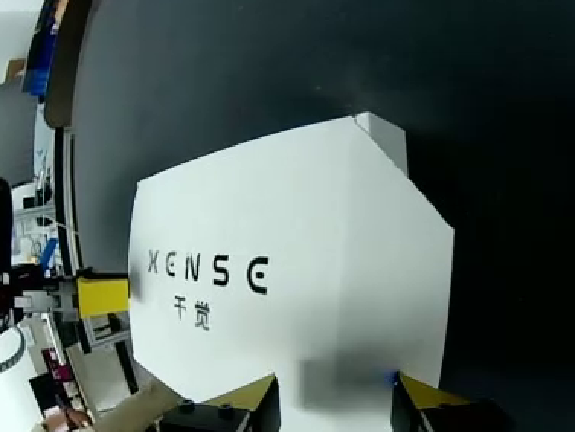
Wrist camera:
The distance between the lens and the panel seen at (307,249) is 5 inches.
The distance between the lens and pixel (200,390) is 6 inches.
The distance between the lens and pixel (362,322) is 4 inches.
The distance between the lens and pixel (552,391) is 3 inches.
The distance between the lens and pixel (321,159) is 5 inches.
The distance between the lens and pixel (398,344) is 4 inches.
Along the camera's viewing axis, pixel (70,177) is 45 inches out.
